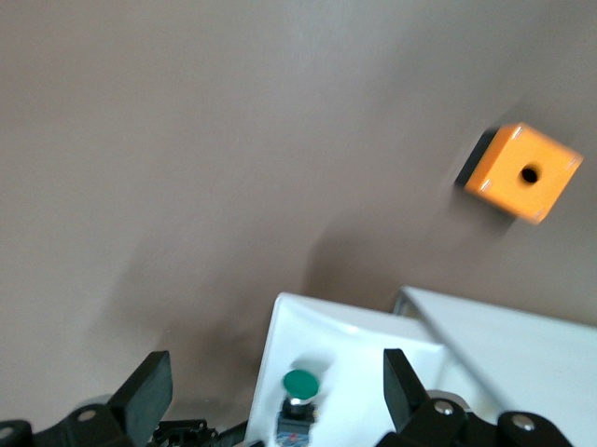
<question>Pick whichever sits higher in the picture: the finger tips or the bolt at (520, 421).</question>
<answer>The finger tips</answer>
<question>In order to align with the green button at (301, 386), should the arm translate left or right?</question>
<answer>Right</answer>
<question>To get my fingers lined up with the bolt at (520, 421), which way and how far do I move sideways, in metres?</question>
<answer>Right by 0.069 m</answer>
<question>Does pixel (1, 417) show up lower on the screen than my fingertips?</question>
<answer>Yes</answer>
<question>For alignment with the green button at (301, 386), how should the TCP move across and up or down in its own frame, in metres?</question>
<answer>Right by 0.014 m; down by 0.123 m</answer>
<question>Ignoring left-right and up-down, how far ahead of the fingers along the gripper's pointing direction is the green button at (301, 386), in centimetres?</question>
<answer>18.2 cm</answer>
